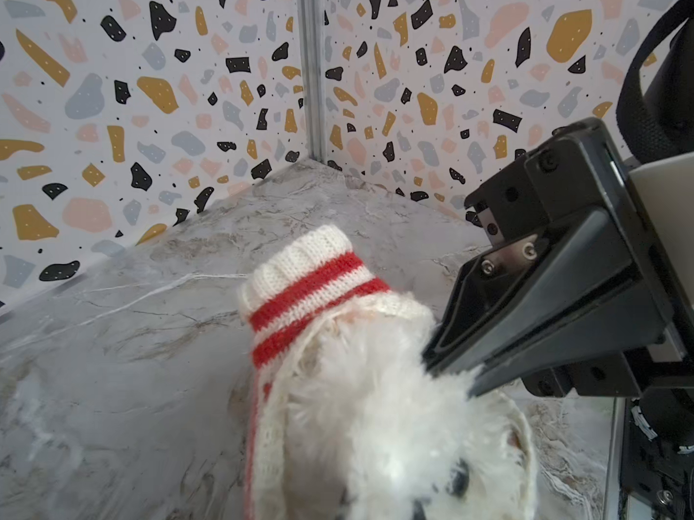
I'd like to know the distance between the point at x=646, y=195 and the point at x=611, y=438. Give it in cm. 37.1
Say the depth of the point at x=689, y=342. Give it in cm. 10.9
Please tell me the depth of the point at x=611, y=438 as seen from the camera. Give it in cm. 33.9
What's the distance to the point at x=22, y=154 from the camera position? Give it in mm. 467
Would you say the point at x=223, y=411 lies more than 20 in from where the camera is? nope
